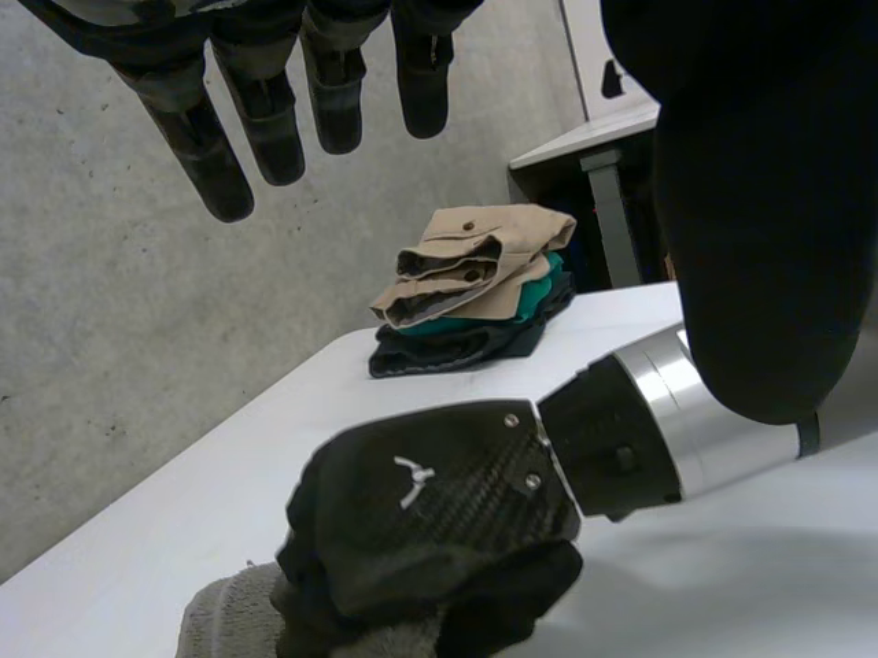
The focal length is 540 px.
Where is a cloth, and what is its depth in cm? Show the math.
Position in the image: (401, 355)
Endpoints: (369, 366), (562, 309)
Apparent size = sqrt((562 - 369)**2 + (366 - 309)**2) = 201 px
True size ~ 27.1 cm
Depth = focal length * true size / apparent size = 540 * 27.1 / 201 = 72.8 cm
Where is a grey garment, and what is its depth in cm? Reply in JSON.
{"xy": [229, 620], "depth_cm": 20.6}
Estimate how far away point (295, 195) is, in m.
0.958
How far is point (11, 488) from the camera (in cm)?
56.9
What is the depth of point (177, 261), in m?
0.754
